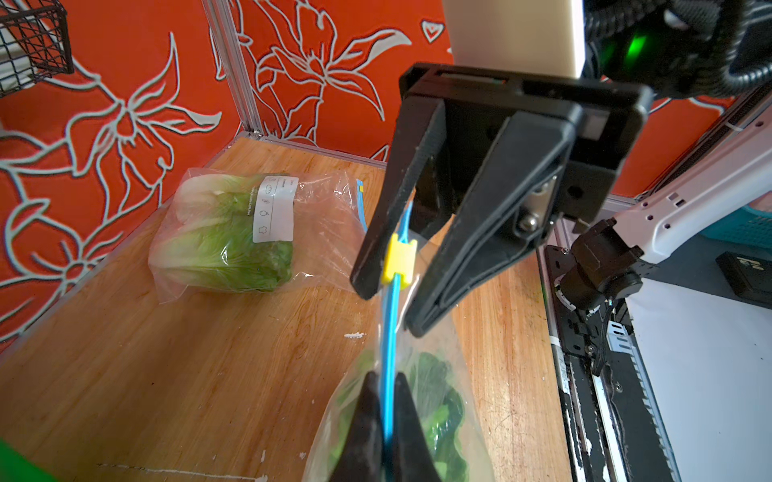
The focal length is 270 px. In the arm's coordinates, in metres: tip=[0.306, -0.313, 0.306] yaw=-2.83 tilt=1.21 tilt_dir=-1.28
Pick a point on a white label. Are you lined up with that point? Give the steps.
White label: pixel (274, 223)
Spot straight below the gripper: (390, 385)
Gap right in the image ≈ -0.154 m
Gap up in the image ≈ 0.241 m
Image right, in the arm's axes = (cos(yaw), sin(yaw)) = (cos(-2.83), sin(-2.83)) = (-0.952, -0.307)
Image up, in the arm's axes = (-sin(yaw), cos(yaw)) = (0.307, -0.952)
Move = gap right · image right + gap up · image up = -0.154 · (-0.952, -0.307) + 0.241 · (0.307, -0.952) = (0.221, -0.182) m
Goal = tip + move = (0.306, -0.313) + (0.221, -0.182) = (0.527, -0.495) m
Length of the move = √(0.221² + (-0.182)²) = 0.286 m
Lined up (within 0.02 m)? 0.286 ≥ 0.02, so no
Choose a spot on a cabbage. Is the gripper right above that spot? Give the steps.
Cabbage: pixel (210, 255)
Spot straight below the gripper: (390, 385)
Gap right in the image ≈ -0.227 m
Gap up in the image ≈ 0.194 m
Image right, in the arm's axes = (cos(yaw), sin(yaw)) = (cos(-2.83), sin(-2.83)) = (-0.952, -0.307)
Image up, in the arm's axes = (-sin(yaw), cos(yaw)) = (0.307, -0.952)
Move = gap right · image right + gap up · image up = -0.227 · (-0.952, -0.307) + 0.194 · (0.307, -0.952) = (0.276, -0.115) m
Goal = tip + move = (0.306, -0.313) + (0.276, -0.115) = (0.582, -0.428) m
Length of the move = √(0.276² + (-0.115)²) = 0.299 m
Lined up (within 0.02 m)? 0.299 ≥ 0.02, so no
